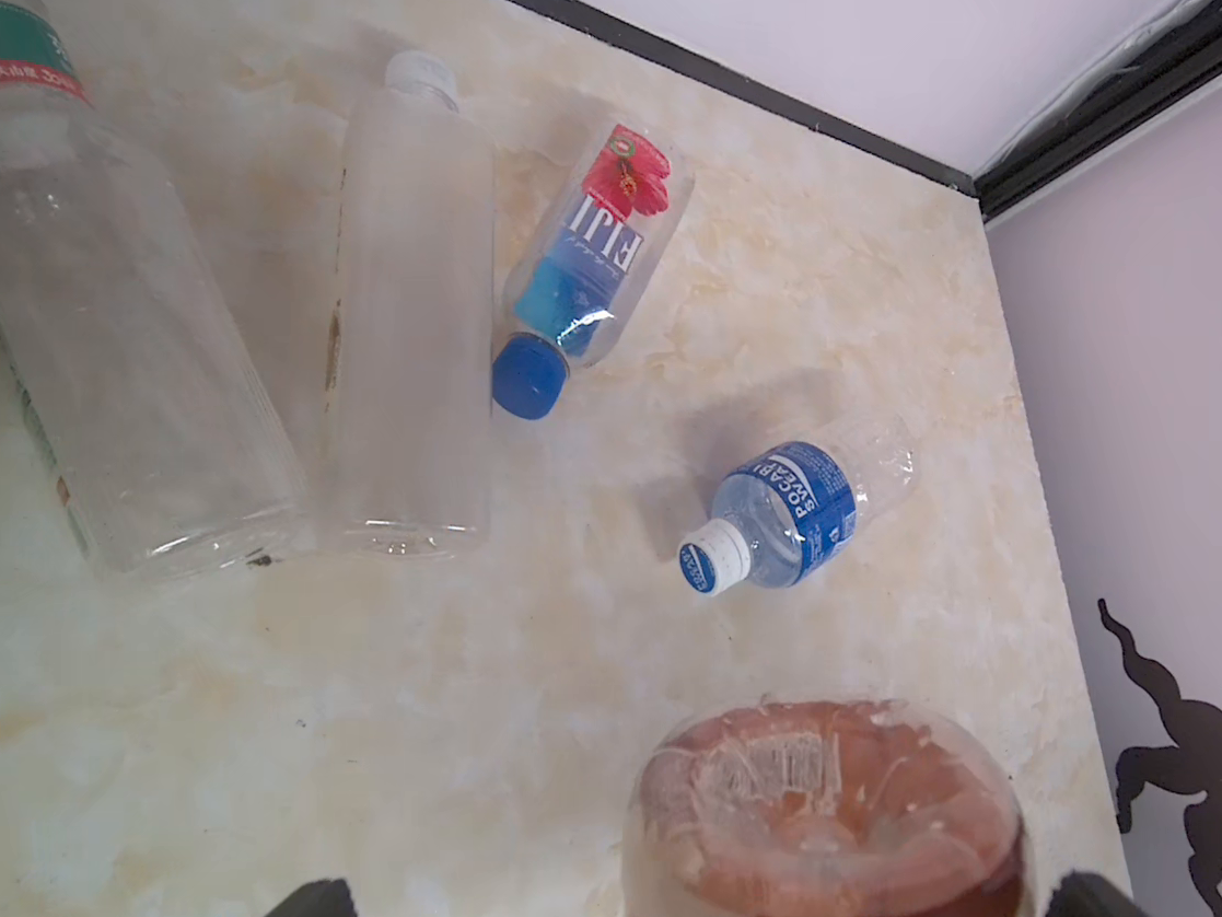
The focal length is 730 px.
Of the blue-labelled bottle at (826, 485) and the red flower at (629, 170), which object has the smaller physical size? red flower
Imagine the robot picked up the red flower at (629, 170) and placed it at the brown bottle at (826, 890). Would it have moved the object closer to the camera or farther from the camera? closer
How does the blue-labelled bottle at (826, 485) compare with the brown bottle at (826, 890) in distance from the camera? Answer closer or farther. farther
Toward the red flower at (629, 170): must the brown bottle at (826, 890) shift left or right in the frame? left
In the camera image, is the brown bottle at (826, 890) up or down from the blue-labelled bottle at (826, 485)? down
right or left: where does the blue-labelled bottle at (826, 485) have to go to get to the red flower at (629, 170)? left
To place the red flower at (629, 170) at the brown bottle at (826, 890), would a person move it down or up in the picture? down
